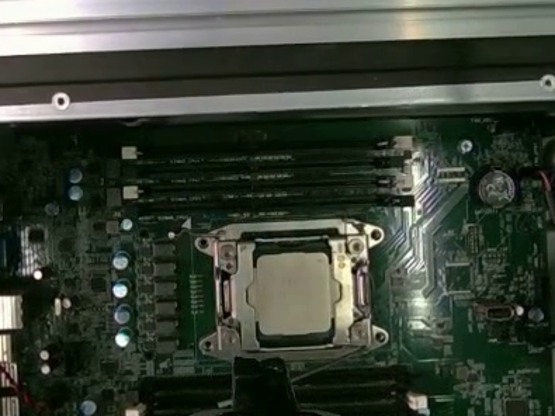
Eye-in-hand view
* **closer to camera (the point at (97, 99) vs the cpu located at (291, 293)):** point at (97, 99)
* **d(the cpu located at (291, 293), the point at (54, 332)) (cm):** 13.0
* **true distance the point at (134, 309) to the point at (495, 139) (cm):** 21.9
